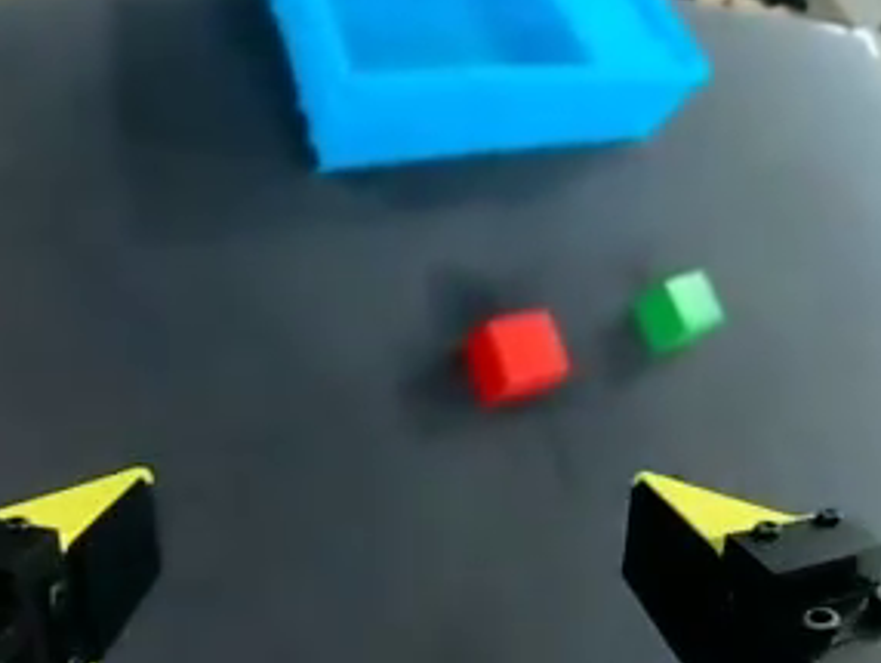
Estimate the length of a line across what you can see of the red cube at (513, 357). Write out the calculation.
Physical size ≈ 4.4 cm
Edges: (467, 369), (566, 345)
Apparent size = √((566 - 467)² + (369 - 345)²) = 102 px
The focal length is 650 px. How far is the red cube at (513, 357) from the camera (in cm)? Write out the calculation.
Depth = focal length × physical size / apparent size = 650 × 4.4 / 102 = 28.0 cm
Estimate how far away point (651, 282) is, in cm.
34.4
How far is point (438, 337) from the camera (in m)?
0.291
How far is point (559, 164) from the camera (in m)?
0.365
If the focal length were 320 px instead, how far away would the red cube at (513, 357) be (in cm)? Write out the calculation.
Depth = focal length × physical size / apparent size = 320 × 4.4 / 102 = 13.8 cm
